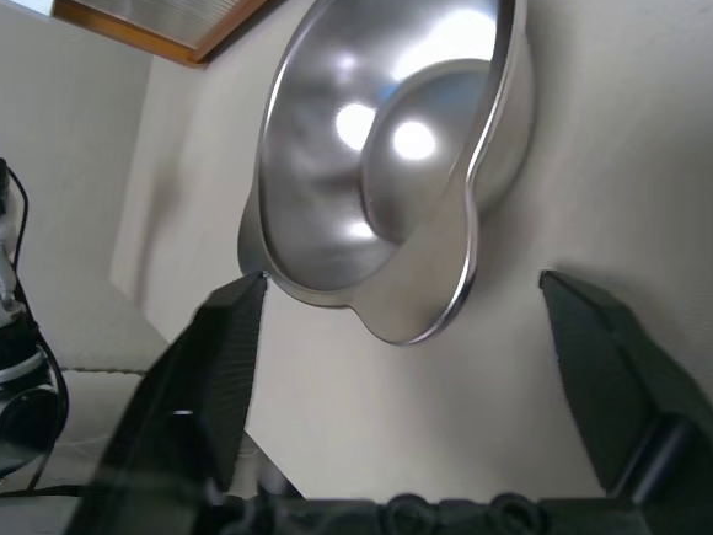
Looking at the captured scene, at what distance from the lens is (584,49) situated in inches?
5.25

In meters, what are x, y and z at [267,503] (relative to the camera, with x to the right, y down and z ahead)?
(-0.012, 0.033, 0.068)

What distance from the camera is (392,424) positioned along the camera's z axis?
0.18 meters

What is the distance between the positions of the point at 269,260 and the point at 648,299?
0.396ft

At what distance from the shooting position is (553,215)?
0.13m

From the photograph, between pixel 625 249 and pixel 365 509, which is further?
pixel 625 249

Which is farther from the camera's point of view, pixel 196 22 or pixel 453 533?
pixel 196 22

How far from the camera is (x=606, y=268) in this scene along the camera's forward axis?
119 mm

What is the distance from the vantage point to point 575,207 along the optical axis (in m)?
0.13

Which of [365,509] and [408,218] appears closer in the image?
[365,509]

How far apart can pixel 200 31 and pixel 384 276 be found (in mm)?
409

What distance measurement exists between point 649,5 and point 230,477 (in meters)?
0.14

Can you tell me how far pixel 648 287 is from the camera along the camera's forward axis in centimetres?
11.0

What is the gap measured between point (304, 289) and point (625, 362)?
0.11m

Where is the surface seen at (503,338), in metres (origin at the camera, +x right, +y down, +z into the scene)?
(0.042, 0.021, 0.140)

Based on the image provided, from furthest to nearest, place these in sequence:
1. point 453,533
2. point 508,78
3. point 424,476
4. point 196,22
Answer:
point 196,22 → point 424,476 → point 508,78 → point 453,533

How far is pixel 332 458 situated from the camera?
0.21 meters

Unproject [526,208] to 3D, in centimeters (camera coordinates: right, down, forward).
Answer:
(4.9, -1.7, 13.9)

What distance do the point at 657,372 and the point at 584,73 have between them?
0.310 feet

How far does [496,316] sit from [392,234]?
55 mm

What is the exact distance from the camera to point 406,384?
0.578 feet

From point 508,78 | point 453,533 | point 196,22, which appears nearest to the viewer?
point 453,533

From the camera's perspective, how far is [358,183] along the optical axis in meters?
0.20
